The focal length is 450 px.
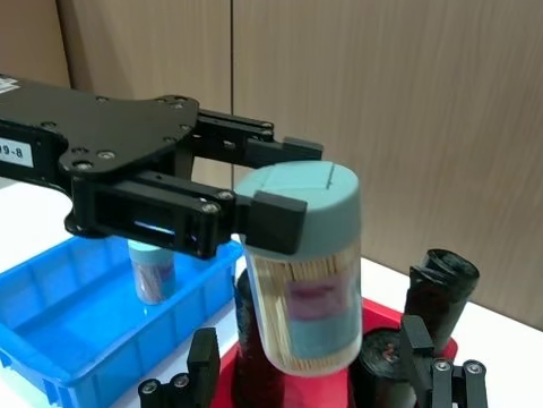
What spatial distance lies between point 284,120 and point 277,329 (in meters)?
0.494

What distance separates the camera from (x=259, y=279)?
0.174 m

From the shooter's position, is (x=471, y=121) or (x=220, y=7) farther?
(x=220, y=7)

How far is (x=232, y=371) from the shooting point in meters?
0.393

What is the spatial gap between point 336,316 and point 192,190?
7.8 centimetres

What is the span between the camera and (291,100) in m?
0.622

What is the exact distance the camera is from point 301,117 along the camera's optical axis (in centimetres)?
62.4

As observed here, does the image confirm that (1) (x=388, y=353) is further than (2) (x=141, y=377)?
No

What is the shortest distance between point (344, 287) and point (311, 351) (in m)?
0.032

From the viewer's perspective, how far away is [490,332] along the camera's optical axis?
52.7cm

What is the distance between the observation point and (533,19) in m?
0.415

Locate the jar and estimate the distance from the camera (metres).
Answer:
(303,286), 0.166 metres

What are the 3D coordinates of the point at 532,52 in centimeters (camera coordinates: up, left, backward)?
(15.2, -26.2, -42.6)

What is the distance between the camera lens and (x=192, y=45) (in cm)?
69.1

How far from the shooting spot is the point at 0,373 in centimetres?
45.9

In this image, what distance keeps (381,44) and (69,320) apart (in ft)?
1.579

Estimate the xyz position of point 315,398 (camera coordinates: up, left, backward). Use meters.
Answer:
(-0.189, -0.043, -0.434)

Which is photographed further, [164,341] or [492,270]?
[492,270]
